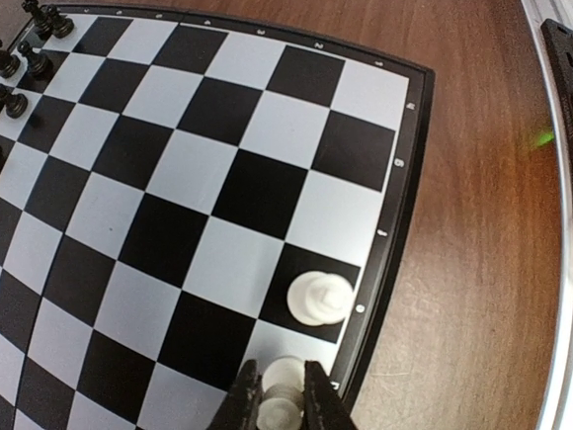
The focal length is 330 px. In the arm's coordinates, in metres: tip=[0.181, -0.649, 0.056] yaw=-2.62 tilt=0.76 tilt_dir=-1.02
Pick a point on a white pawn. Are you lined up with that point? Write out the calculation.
White pawn: pixel (318, 296)
Spot straight below the gripper: (284, 374)
Offset right in the image: about 0.011 m
Offset up in the image: about 0.026 m
Image right, in the arm's axes = (cos(yaw), sin(yaw)) = (cos(-2.62), sin(-2.62)) = (-0.867, -0.498)
Image up, in the arm's axes = (-sin(yaw), cos(yaw)) = (0.498, -0.867)
Move = offset right * image right + offset up * image up = 0.011 * (-0.867, -0.498) + 0.026 * (0.498, -0.867) = (0.003, -0.028) m
New position = tip + move = (0.181, -0.649) + (0.003, -0.028) = (0.184, -0.677) m
Length of the move = sqrt(0.003^2 + (-0.028)^2) = 0.028 m
Lined up (within 0.02 m)? 0.028 >= 0.02, so no
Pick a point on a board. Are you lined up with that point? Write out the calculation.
Board: pixel (194, 160)
Spot straight below the gripper: (284, 374)
Offset right in the image: about -0.040 m
Offset up in the image: about 0.082 m
Image right, in the arm's axes = (cos(yaw), sin(yaw)) = (cos(-2.62), sin(-2.62)) = (-0.867, -0.498)
Image up, in the arm's axes = (-sin(yaw), cos(yaw)) = (0.498, -0.867)
Move = offset right * image right + offset up * image up = -0.040 * (-0.867, -0.498) + 0.082 * (0.498, -0.867) = (0.076, -0.051) m
New position = tip + move = (0.181, -0.649) + (0.076, -0.051) = (0.257, -0.700) m
Length of the move = sqrt(0.076^2 + (-0.051)^2) = 0.092 m
Lined up (within 0.02 m)? 0.092 >= 0.02, so no
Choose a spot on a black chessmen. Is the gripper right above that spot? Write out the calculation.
Black chessmen: pixel (38, 59)
Spot straight below the gripper: (284, 374)
Offset right in the image: about -0.151 m
Offset up in the image: about 0.150 m
Image right, in the arm's axes = (cos(yaw), sin(yaw)) = (cos(-2.62), sin(-2.62)) = (-0.867, -0.498)
Image up, in the arm's axes = (-sin(yaw), cos(yaw)) = (0.498, -0.867)
Move = offset right * image right + offset up * image up = -0.151 * (-0.867, -0.498) + 0.150 * (0.498, -0.867) = (0.206, -0.055) m
New position = tip + move = (0.181, -0.649) + (0.206, -0.055) = (0.387, -0.704) m
Length of the move = sqrt(0.206^2 + (-0.055)^2) = 0.213 m
Lined up (within 0.02 m)? 0.213 >= 0.02, so no
